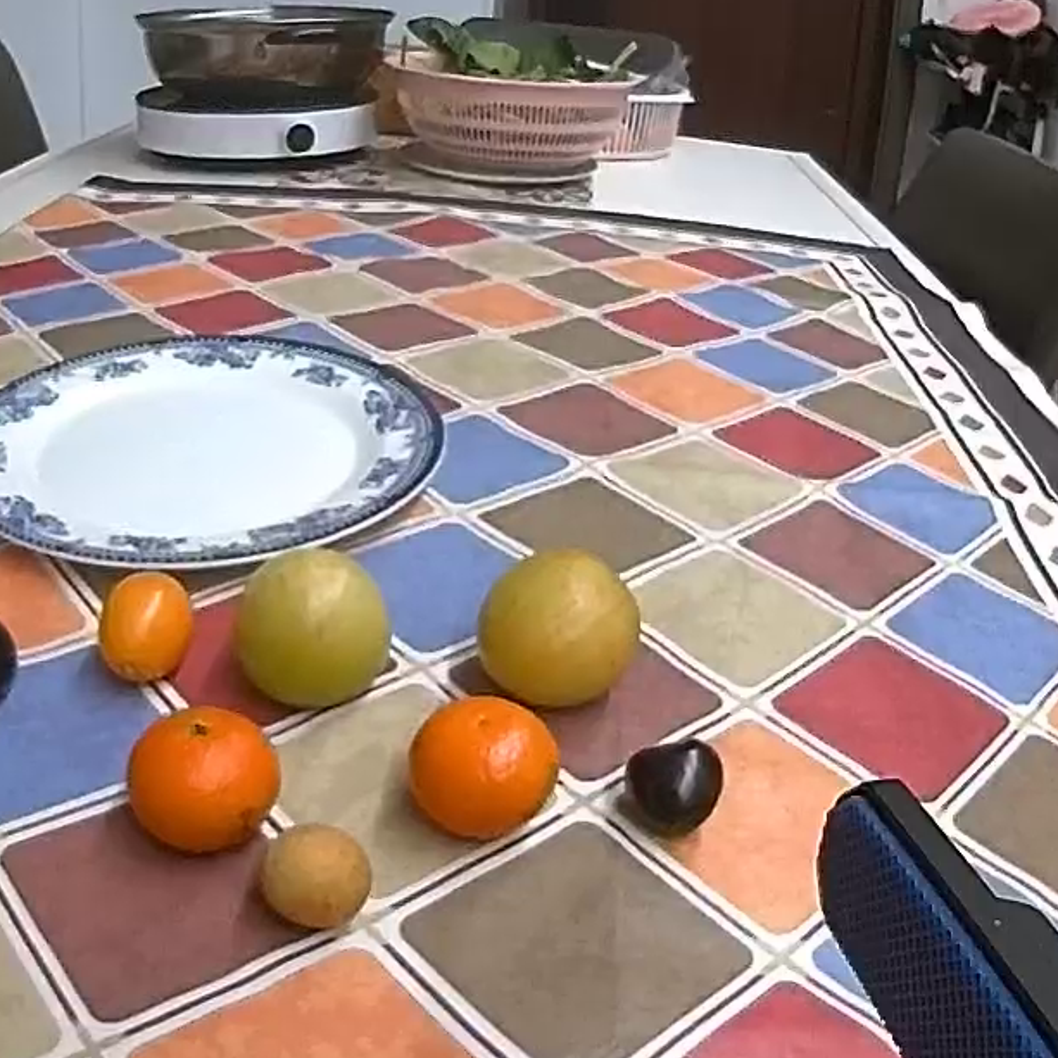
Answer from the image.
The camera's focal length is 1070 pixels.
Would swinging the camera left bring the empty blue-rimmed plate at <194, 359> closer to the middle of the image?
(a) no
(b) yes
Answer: (b) yes
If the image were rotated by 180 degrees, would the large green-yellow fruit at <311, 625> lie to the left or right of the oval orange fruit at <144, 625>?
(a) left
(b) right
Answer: (a) left
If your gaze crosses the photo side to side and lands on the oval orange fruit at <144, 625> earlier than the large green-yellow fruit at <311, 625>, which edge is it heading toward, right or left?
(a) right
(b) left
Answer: (a) right
